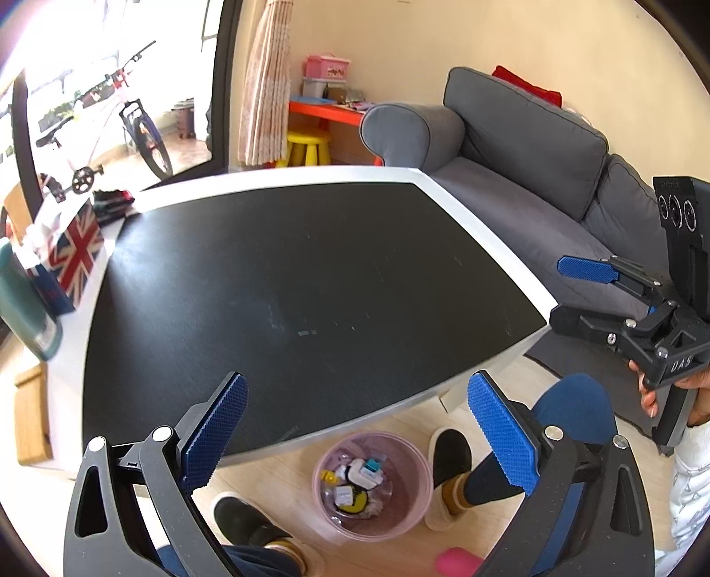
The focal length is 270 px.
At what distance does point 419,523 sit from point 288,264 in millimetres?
653

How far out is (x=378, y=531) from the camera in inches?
14.72

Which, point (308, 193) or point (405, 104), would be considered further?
point (405, 104)

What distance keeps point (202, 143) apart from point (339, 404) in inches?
95.33

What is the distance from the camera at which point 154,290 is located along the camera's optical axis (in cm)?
27.3

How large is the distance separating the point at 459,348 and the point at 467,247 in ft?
0.77

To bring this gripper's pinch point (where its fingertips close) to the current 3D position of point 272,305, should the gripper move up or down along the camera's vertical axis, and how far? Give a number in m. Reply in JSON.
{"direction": "up", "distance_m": 0.030}

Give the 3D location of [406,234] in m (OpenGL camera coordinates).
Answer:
(0.081, 0.113, -0.442)

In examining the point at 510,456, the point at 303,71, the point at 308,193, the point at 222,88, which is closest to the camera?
the point at 510,456

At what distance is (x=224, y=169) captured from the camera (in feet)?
4.44

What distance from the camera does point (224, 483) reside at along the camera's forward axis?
0.48 m

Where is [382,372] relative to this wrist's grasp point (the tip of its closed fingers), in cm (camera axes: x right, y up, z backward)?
(2.4, -3.6, -13.6)

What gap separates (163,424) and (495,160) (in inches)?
51.56

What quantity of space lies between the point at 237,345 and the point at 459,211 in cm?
51.8

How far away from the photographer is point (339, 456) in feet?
1.88

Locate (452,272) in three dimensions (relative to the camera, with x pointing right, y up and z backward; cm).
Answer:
(14.3, 4.5, -39.8)

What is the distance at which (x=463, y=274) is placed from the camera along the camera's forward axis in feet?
1.31

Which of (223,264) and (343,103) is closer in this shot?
(223,264)

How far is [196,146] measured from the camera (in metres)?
1.69

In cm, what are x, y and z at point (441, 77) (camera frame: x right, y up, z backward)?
(45.1, 121.8, -106.4)

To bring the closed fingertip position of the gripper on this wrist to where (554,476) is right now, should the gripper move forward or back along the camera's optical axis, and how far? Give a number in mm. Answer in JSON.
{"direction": "back", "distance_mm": 85}

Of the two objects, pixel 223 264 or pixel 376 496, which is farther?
pixel 376 496

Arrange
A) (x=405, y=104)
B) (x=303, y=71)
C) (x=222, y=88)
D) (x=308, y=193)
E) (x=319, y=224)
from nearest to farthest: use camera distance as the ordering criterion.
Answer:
(x=319, y=224) < (x=308, y=193) < (x=405, y=104) < (x=222, y=88) < (x=303, y=71)

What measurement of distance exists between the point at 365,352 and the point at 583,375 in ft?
1.00

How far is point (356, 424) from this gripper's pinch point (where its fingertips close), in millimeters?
128

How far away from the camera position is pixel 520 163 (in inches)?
35.32

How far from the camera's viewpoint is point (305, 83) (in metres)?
1.21
